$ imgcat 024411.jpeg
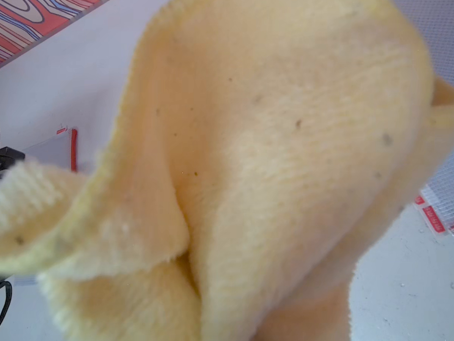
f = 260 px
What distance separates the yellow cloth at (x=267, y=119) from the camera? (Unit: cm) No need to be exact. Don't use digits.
Six centimetres

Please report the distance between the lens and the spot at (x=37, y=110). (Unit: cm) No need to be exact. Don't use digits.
Fifty centimetres

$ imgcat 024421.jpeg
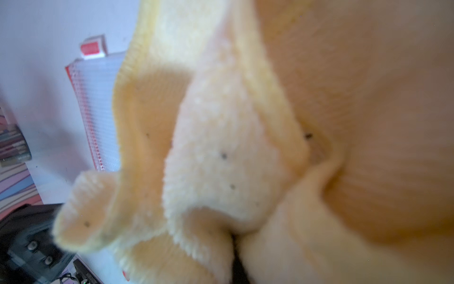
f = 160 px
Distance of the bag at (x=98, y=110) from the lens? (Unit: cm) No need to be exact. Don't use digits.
Fifteen centimetres

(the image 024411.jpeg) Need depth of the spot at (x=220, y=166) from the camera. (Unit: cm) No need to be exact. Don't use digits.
Seven centimetres

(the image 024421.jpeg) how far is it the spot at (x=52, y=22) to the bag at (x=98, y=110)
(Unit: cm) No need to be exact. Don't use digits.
Nine centimetres

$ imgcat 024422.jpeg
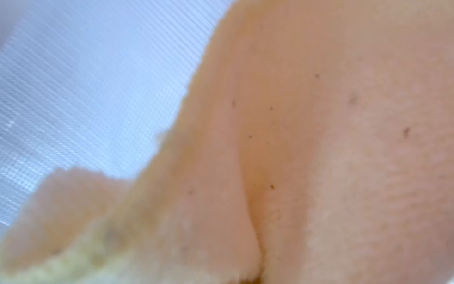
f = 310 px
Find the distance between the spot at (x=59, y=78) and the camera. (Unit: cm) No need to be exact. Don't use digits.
Twenty-seven centimetres

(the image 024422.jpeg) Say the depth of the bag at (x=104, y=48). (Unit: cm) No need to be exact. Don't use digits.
Twenty-four centimetres

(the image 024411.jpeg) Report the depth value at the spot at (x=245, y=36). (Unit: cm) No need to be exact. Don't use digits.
Six centimetres

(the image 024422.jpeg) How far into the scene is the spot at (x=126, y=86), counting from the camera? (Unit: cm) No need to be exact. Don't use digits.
Twenty-three centimetres

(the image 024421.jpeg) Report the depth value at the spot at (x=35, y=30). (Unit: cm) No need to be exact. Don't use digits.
Seventeen centimetres

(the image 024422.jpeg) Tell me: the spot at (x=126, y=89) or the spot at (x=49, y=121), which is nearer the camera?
The spot at (x=126, y=89)

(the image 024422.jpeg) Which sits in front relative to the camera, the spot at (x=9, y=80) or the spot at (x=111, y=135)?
The spot at (x=111, y=135)

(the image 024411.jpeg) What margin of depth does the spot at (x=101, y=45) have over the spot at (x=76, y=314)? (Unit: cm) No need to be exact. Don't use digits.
Thirty-nine centimetres

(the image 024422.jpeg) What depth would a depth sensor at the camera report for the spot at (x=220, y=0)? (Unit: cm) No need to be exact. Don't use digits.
Eighteen centimetres

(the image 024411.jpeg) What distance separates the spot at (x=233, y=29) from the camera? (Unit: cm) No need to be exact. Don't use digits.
Six centimetres

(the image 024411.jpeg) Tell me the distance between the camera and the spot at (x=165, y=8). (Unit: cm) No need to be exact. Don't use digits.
Six centimetres

